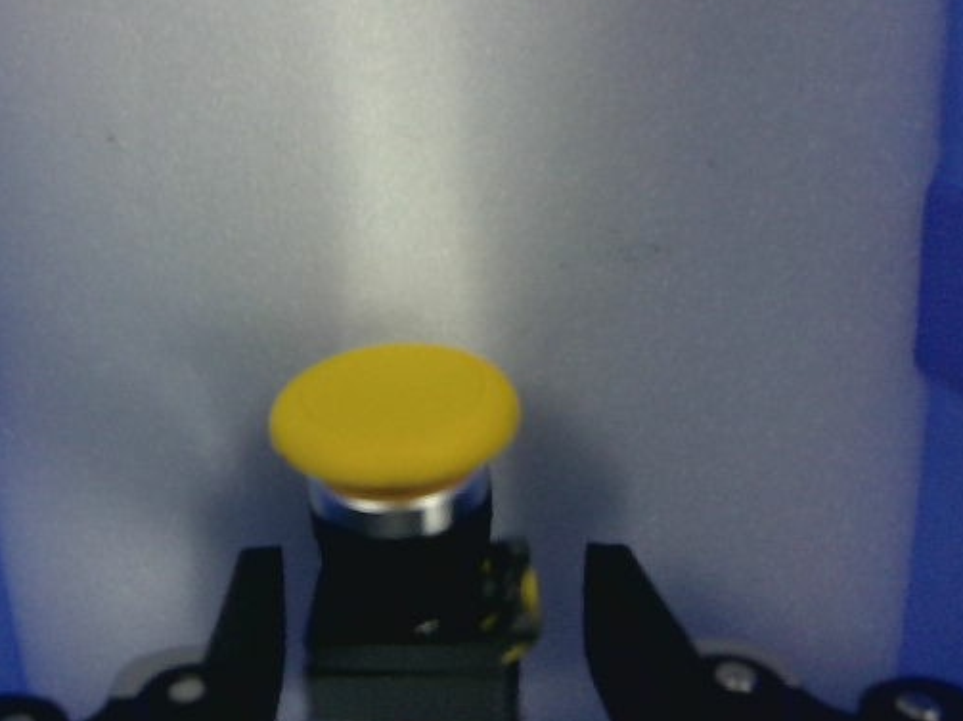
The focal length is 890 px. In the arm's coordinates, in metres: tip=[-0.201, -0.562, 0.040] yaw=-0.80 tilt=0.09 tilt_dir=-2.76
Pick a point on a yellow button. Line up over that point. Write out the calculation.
Yellow button: at (383, 419)
Spot straight below the gripper: (433, 595)
Offset right in the image ≈ -0.008 m
Offset up in the image ≈ 0.038 m
Image right, in the arm's axes = (cos(yaw), sin(yaw)) = (cos(-0.80), sin(-0.80)) = (0.697, -0.717)
Image up, in the arm's axes = (-sin(yaw), cos(yaw)) = (0.717, 0.697)
Move = offset right * image right + offset up * image up = -0.008 * (0.697, -0.717) + 0.038 * (0.717, 0.697) = (0.022, 0.032) m
New position = tip + move = (-0.201, -0.562) + (0.022, 0.032) = (-0.179, -0.530) m
Length of the move = sqrt(0.022^2 + 0.032^2) = 0.039 m
Lined up already (within 0.02 m)? 0.039 >= 0.02, so no
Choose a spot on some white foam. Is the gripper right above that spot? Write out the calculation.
White foam: at (561, 98)
Spot straight below the gripper: (433, 595)
Offset right in the image ≈ 0.023 m
Offset up in the image ≈ 0.087 m
Image right, in the arm's axes = (cos(yaw), sin(yaw)) = (cos(-0.80), sin(-0.80)) = (0.697, -0.717)
Image up, in the arm's axes = (-sin(yaw), cos(yaw)) = (0.717, 0.697)
Move = offset right * image right + offset up * image up = 0.023 * (0.697, -0.717) + 0.087 * (0.717, 0.697) = (0.078, 0.044) m
New position = tip + move = (-0.201, -0.562) + (0.078, 0.044) = (-0.123, -0.518) m
Length of the move = sqrt(0.078^2 + 0.044^2) = 0.090 m
Lined up (within 0.02 m)? 0.090 >= 0.02, so no
